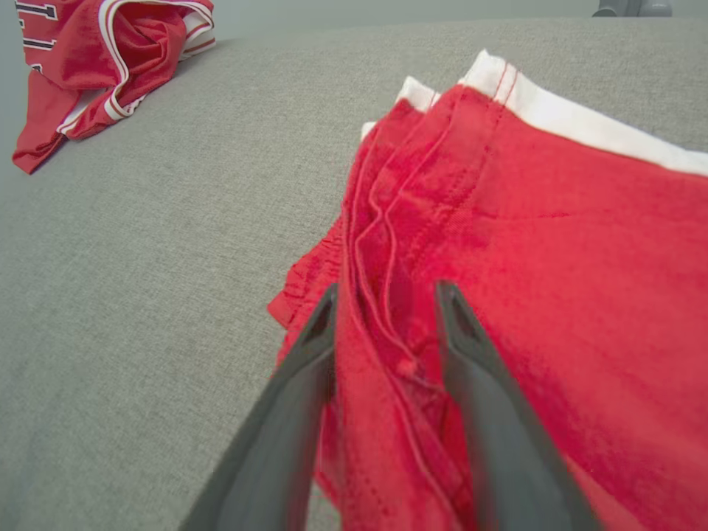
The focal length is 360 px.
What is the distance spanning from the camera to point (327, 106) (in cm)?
25.8

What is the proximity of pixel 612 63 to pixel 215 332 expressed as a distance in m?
0.273

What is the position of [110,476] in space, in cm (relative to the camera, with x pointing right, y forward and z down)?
(-11.0, 16.5, 9.5)

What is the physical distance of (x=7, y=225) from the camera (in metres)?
0.323

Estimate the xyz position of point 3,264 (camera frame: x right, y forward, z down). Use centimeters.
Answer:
(-27.5, 28.9, -0.1)

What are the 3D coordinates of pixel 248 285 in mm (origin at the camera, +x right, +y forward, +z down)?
(-53, 188, 10)

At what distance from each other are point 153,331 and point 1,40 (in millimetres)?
854

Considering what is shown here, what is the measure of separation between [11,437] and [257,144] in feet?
0.733

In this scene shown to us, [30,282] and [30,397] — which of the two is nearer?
[30,397]

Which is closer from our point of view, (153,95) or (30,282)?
(30,282)

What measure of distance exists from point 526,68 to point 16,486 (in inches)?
14.67

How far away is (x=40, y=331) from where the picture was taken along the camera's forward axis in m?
0.230

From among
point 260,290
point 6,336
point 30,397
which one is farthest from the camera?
point 6,336

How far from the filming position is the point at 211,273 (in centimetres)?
20.1

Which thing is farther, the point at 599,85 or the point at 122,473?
the point at 599,85

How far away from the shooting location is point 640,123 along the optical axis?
0.550 ft

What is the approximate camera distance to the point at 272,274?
0.186 metres

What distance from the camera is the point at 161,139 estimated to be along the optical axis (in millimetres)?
306

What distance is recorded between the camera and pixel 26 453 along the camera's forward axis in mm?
192

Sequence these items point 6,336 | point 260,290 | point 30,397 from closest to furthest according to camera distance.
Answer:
point 260,290, point 30,397, point 6,336

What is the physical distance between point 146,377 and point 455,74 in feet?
0.837

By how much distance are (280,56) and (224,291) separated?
0.833 ft

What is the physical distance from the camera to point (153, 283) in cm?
21.3
